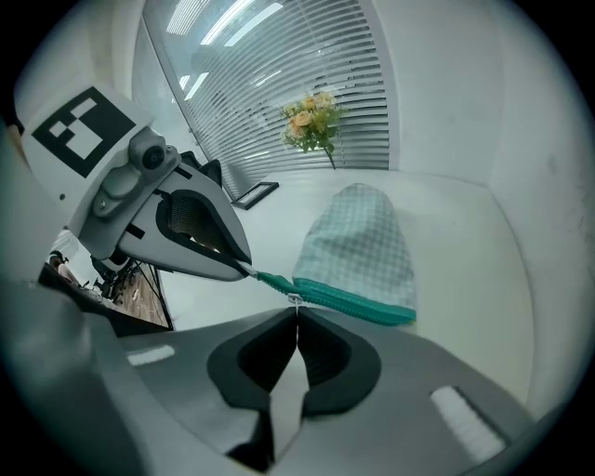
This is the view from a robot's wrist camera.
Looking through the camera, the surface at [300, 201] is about 374 mm away.
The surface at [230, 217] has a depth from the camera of 123 mm.
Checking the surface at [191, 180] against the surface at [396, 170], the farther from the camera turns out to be the surface at [396, 170].
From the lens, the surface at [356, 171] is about 415 mm away.
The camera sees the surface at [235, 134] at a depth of 595 mm.
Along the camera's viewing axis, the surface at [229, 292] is 226 mm out.
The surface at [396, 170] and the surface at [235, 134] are 743 mm apart.
